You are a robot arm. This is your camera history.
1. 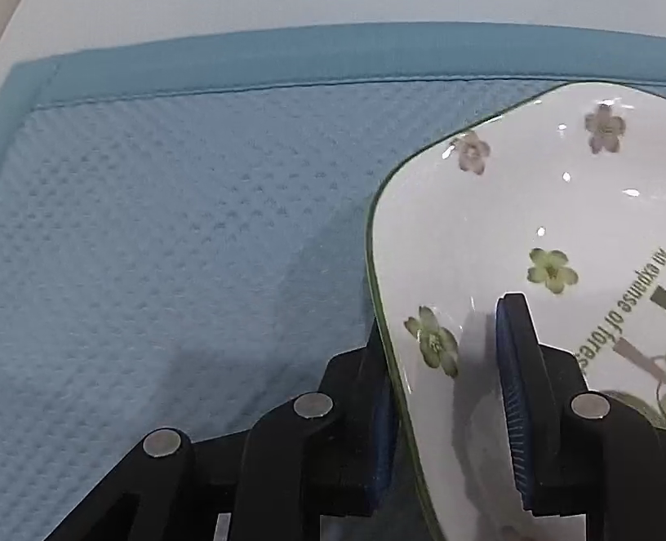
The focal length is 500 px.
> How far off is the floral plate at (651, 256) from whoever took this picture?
5.5 in
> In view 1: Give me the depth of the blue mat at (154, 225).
6.4 in
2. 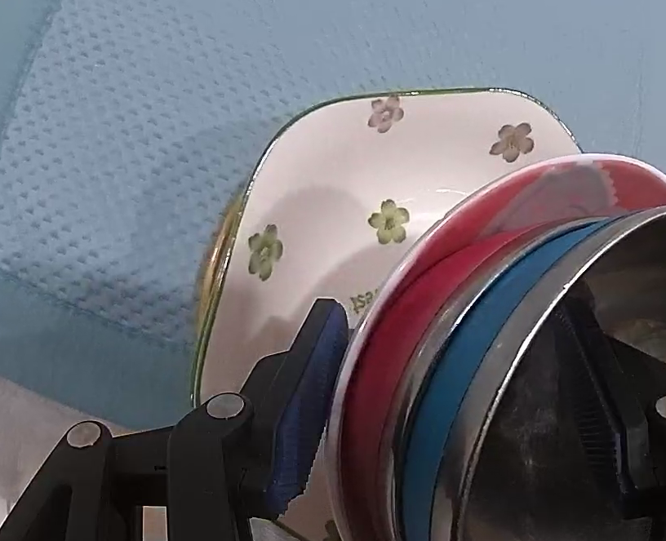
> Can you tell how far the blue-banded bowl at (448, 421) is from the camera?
3.2 in
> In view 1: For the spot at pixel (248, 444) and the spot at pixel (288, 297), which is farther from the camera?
the spot at pixel (288, 297)
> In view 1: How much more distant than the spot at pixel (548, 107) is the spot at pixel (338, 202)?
0.9 in
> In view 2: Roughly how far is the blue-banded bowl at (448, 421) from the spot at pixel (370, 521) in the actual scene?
1.4 in
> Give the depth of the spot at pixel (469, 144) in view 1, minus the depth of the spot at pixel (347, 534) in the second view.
1.3 in
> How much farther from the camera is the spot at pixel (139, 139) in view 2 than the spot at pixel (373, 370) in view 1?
3.2 in
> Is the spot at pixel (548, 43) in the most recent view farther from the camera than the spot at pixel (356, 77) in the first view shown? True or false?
true
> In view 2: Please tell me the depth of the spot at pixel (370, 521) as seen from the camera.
3.9 in
